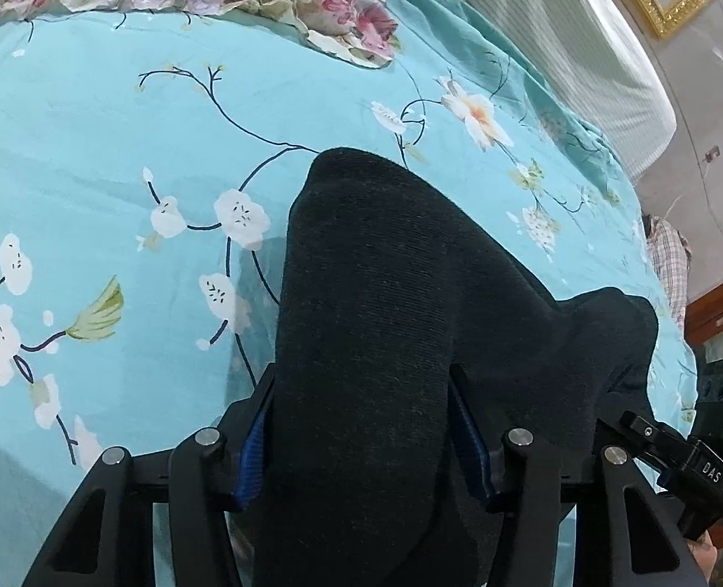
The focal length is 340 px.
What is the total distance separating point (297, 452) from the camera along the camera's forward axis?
0.278ft

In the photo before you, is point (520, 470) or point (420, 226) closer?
point (520, 470)

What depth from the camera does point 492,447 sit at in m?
0.074

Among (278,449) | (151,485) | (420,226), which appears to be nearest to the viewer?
(151,485)

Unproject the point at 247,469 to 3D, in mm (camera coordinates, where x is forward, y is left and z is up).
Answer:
(72, 28, -44)

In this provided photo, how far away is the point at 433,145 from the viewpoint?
0.266 m

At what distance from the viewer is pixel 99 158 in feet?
0.375

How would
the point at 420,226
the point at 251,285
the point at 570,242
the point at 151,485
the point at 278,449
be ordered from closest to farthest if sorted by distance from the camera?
the point at 151,485
the point at 278,449
the point at 420,226
the point at 251,285
the point at 570,242

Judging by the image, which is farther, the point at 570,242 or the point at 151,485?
the point at 570,242

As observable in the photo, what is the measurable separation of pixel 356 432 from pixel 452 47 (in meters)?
0.470

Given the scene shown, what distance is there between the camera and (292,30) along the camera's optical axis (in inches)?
8.80

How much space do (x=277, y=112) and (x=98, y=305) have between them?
0.152 meters

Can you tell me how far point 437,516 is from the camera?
0.085 m

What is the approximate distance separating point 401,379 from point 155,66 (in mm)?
221

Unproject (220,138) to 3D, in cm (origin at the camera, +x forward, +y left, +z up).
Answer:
(15.6, 7.5, 8.2)

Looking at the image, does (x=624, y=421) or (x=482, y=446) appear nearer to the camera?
(x=482, y=446)

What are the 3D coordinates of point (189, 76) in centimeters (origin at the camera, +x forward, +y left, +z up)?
(15.8, 10.7, 13.3)

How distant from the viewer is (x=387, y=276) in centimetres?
10.0

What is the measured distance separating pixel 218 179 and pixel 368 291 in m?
0.102

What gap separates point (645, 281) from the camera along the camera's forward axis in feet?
1.498

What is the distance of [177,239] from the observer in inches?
4.94

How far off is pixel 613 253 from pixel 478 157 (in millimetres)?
277

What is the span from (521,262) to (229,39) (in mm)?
291
